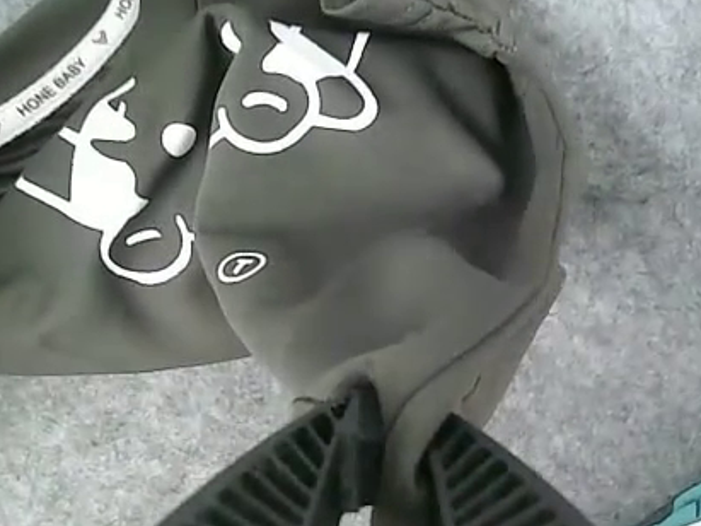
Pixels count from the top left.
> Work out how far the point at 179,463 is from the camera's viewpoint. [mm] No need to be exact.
About 281 mm.
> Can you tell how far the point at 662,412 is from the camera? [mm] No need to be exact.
About 276 mm.
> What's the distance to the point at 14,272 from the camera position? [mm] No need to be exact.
About 248 mm.
